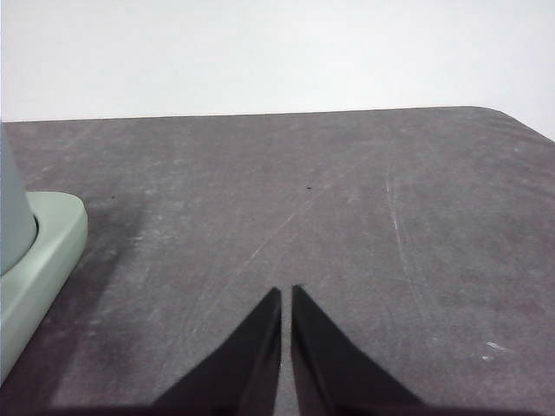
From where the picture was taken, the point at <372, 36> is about 657 millimeters away.
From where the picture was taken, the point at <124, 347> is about 268 millimeters away.
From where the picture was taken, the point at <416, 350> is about 265 millimeters away.
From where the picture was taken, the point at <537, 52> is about 682 millimeters away.
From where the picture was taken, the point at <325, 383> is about 71 millimeters away.
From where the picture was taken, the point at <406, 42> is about 664 millimeters away.
